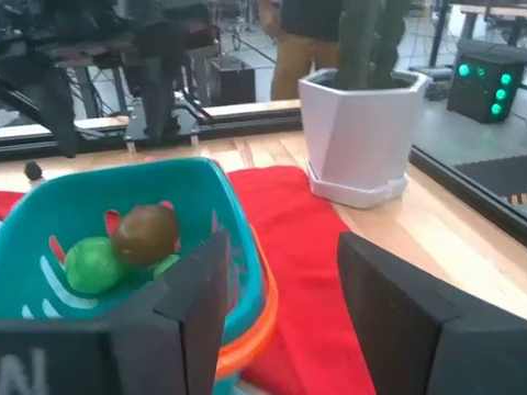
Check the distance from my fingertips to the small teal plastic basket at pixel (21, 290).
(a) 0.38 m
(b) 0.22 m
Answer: (b) 0.22 m
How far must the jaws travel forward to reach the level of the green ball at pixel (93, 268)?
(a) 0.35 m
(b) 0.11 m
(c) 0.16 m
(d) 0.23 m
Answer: (c) 0.16 m
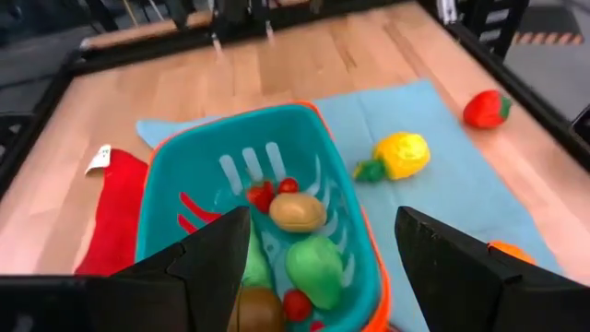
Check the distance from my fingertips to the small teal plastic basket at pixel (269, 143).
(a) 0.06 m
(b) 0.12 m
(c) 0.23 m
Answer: (c) 0.23 m
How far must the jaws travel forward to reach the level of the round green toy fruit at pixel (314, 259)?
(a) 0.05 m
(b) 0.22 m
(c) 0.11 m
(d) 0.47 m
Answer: (c) 0.11 m
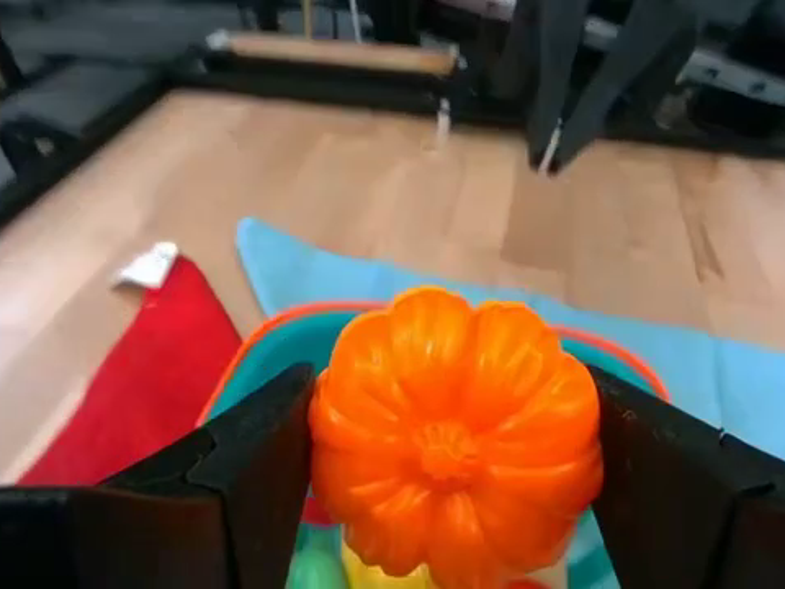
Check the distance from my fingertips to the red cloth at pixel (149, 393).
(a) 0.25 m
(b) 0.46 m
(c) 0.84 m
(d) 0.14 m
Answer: (a) 0.25 m
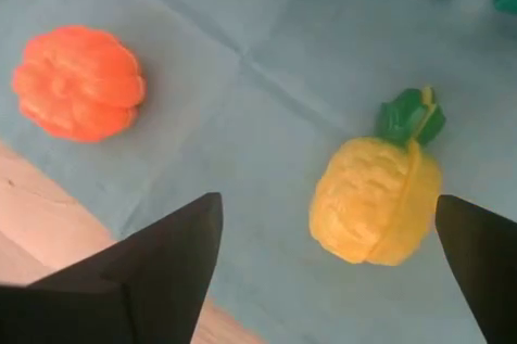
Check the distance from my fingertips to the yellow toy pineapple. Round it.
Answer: 0.03 m
